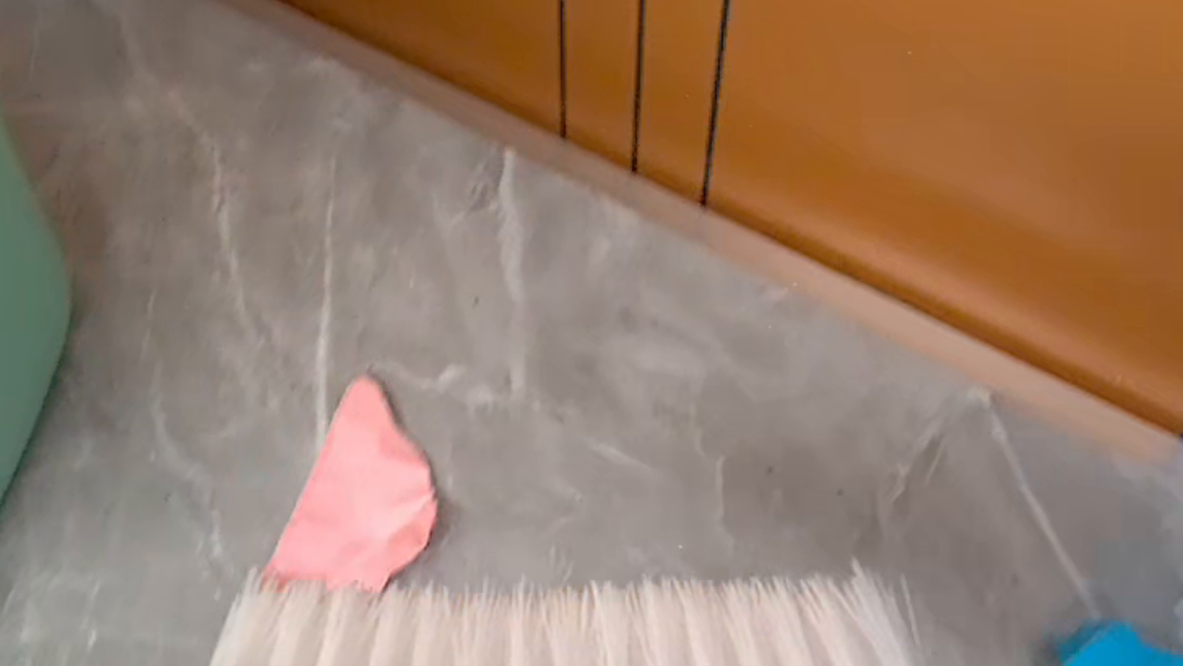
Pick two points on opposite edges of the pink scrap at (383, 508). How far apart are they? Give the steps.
Actual size ~ 4.7 cm
Edge pixels: (311, 475), (432, 530)
Size in the image = sqrt((432 - 311)**2 + (530 - 475)**2) = 133 px
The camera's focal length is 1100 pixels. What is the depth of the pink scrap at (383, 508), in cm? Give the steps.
Depth = focal length * actual size / size in the image = 1100 * 4.7 / 133 = 38.9 cm
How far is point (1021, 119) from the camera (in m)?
0.360
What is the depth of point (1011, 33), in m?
0.342
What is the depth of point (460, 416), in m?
0.388
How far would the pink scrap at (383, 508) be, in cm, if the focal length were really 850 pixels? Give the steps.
Depth = focal length * actual size / size in the image = 850 * 4.7 / 133 = 30.0 cm
